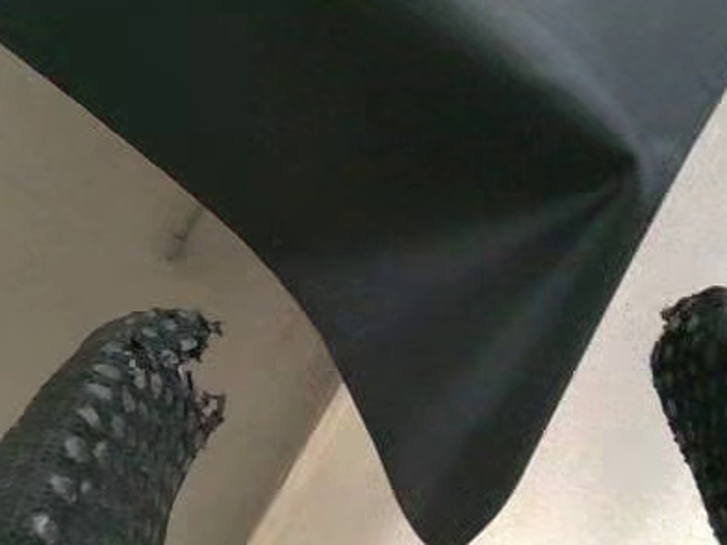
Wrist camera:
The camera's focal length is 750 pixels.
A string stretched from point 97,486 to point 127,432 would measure 0.009 m.
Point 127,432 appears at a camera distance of 0.077 m.
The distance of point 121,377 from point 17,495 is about 0.020 m.
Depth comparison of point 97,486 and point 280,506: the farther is point 280,506.
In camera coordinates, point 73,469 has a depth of 0.066 m.
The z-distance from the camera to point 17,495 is 0.062 m.
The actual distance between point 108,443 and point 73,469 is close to 0.006 m.
